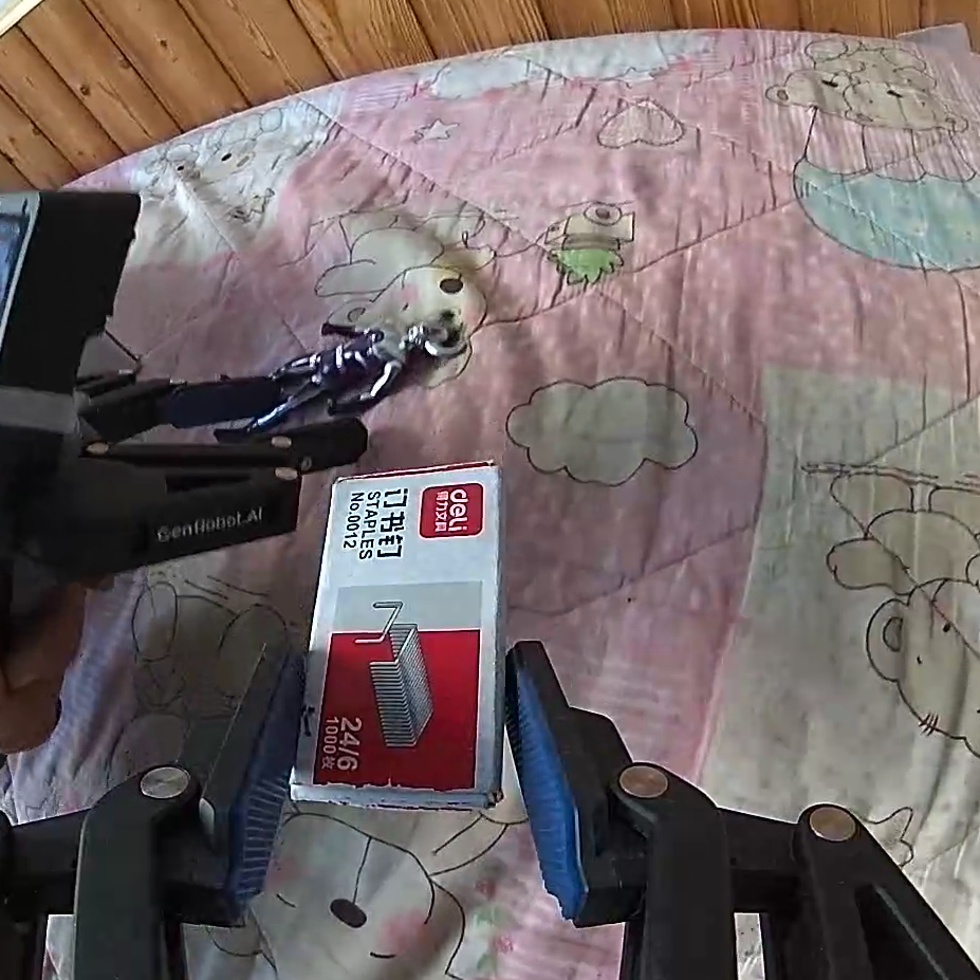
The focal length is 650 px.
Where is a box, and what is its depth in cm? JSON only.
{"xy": [404, 644], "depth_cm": 11.8}
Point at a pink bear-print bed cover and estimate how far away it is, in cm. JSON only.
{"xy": [868, 515], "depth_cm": 16.4}
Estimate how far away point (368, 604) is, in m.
0.125
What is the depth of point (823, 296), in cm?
20.3
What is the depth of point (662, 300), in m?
0.234
